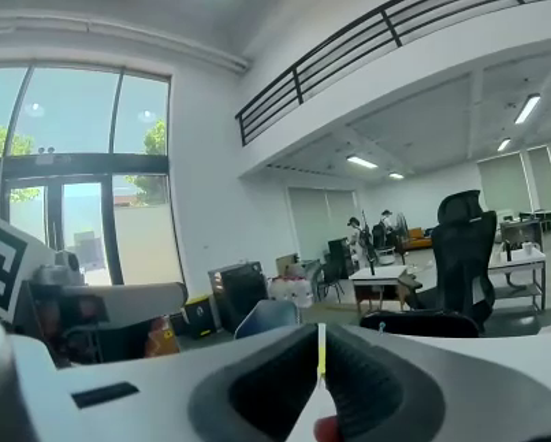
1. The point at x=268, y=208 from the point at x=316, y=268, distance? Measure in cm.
152.0 cm.
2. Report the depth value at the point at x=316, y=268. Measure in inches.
151.9 in.
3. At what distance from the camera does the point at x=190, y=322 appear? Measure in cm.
253.7 cm.
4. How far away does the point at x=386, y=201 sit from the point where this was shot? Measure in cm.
564.9 cm.
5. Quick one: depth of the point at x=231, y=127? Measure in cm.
386.7 cm.
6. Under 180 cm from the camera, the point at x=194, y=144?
No.
